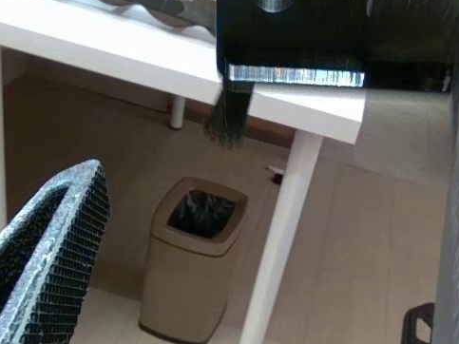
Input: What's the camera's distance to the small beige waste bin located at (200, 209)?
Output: 129.6cm.
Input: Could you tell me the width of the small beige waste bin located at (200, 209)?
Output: 17.0cm.
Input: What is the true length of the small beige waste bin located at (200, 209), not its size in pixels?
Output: 35.2cm.
